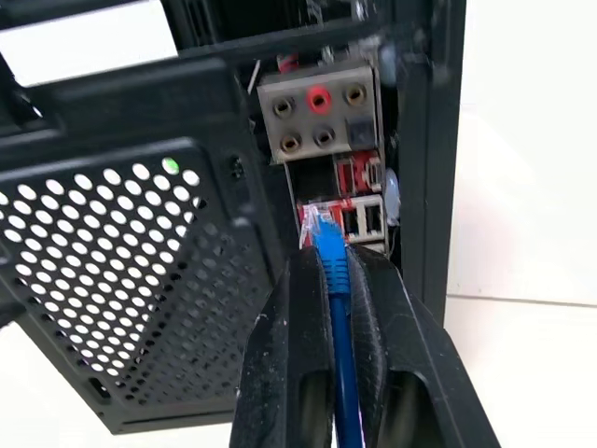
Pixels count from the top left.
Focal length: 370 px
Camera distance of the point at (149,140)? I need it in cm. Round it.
12
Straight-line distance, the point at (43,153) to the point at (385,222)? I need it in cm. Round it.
12
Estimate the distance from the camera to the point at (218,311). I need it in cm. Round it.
16
